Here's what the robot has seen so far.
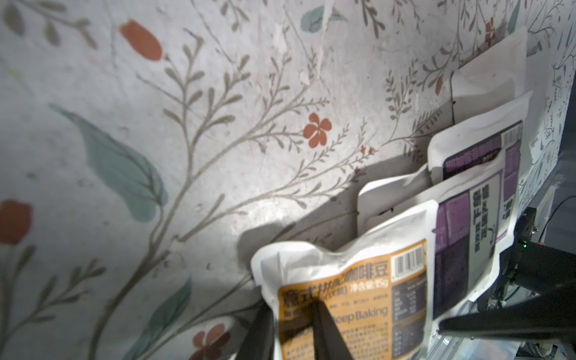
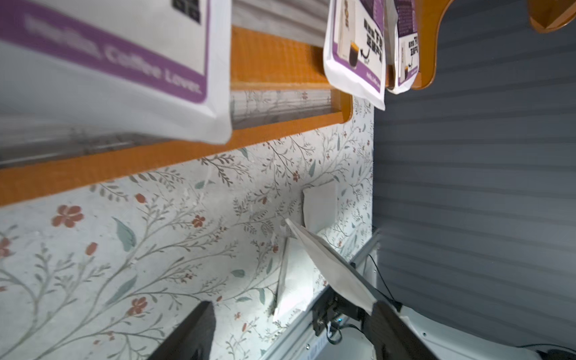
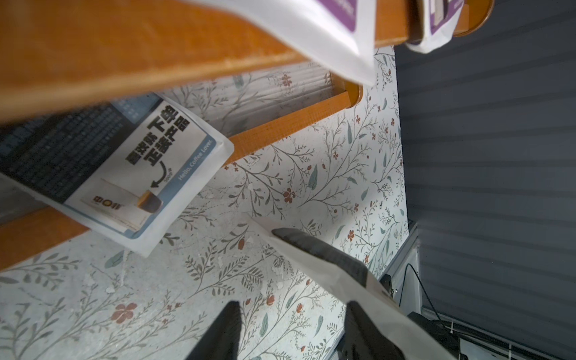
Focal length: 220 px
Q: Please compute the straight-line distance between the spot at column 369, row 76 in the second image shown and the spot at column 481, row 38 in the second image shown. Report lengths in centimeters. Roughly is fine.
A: The distance is about 60 cm.
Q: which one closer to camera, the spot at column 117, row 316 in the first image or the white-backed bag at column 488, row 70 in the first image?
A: The spot at column 117, row 316 in the first image, it seems.
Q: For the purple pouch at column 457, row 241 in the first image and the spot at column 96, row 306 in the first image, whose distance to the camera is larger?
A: That would be the purple pouch at column 457, row 241 in the first image.
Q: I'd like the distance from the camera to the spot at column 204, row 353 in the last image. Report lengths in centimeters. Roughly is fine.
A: 7 cm.
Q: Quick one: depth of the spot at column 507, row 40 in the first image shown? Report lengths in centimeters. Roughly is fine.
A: Depth: 17 cm.
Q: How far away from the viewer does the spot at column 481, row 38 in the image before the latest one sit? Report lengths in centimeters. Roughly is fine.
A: Its depth is about 53 cm.
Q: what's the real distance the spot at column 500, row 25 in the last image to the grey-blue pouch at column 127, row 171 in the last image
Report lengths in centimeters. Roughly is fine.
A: ~62 cm
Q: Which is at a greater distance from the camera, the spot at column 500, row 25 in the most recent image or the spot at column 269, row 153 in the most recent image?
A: Probably the spot at column 500, row 25 in the most recent image.
